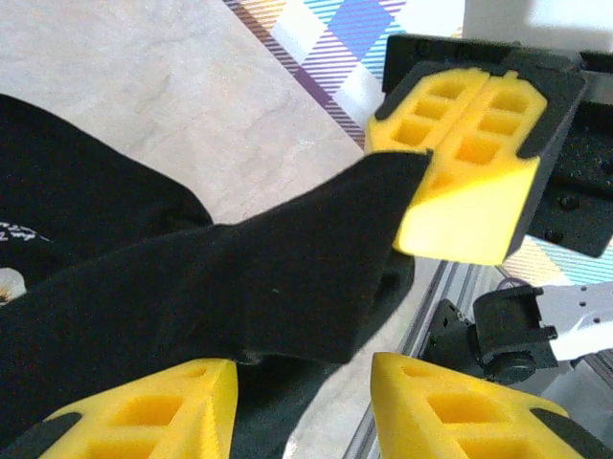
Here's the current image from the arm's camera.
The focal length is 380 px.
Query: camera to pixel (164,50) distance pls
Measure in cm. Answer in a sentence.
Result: Pixel (164,50) is at a depth of 51.4cm.
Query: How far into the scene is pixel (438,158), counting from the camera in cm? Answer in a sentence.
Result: The depth of pixel (438,158) is 10.2cm.
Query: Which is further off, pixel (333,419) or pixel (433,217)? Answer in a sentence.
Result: Between pixel (333,419) and pixel (433,217), the greater distance from the camera belongs to pixel (333,419).
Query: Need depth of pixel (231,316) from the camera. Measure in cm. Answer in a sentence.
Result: The estimated depth of pixel (231,316) from the camera is 9.0cm.
